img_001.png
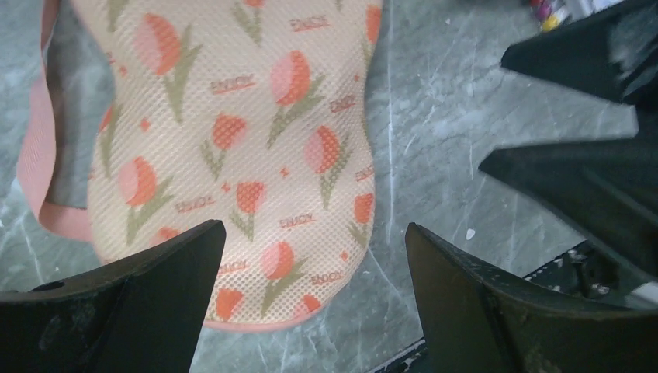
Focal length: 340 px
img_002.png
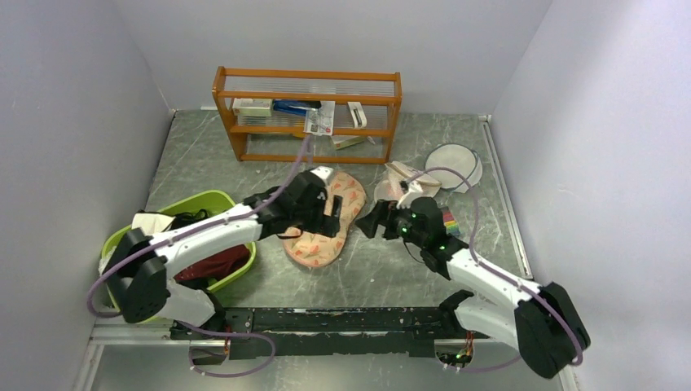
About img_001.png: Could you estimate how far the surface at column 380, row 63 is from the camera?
~26 cm.
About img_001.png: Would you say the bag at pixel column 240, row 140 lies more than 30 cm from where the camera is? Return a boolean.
False
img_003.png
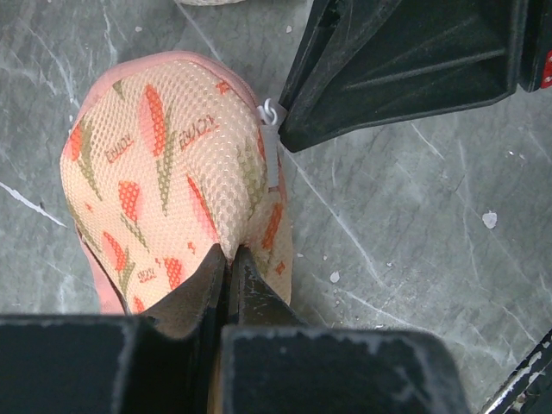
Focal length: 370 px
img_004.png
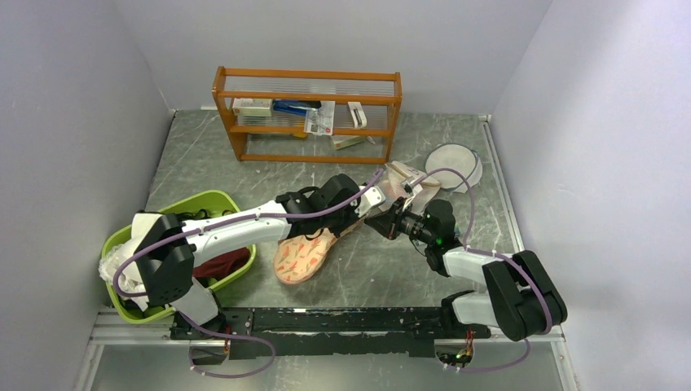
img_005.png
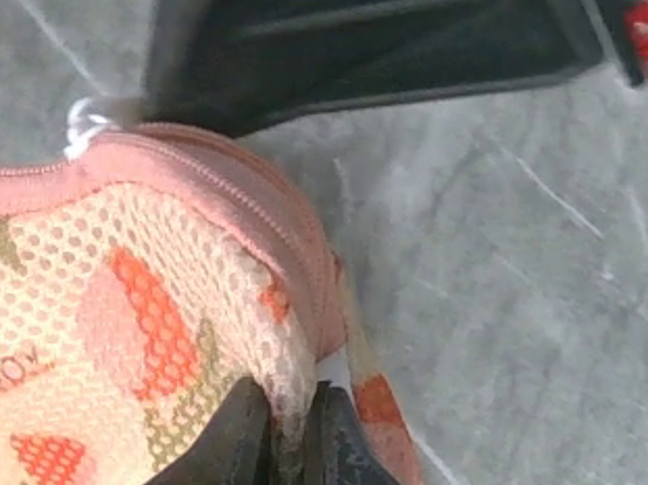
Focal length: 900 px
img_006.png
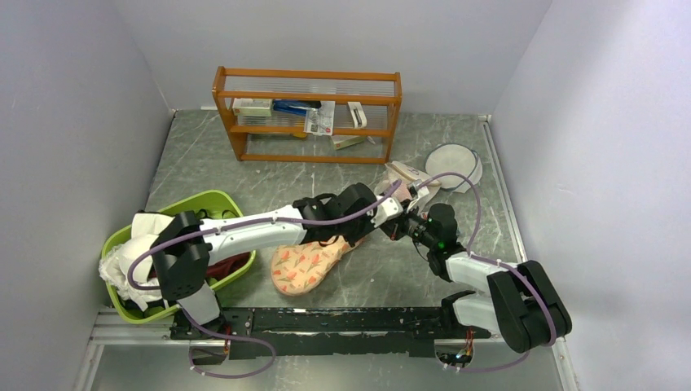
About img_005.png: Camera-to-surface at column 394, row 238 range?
~26 cm.
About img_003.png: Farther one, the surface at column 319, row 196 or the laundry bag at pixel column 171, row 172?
The surface at column 319, row 196.
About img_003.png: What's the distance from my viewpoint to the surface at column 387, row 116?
~14 cm.
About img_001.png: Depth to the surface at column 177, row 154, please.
~18 cm.
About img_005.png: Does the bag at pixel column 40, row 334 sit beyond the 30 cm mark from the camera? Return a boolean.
False
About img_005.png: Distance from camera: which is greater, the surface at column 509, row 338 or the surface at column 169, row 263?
The surface at column 509, row 338.
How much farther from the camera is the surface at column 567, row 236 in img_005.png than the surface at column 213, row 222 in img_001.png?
11 cm.
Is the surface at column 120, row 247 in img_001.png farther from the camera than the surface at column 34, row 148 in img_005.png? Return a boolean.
False
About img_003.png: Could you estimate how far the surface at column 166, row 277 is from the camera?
~18 cm.
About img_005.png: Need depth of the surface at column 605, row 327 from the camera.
~25 cm.
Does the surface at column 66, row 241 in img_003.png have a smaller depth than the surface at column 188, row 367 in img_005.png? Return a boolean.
False
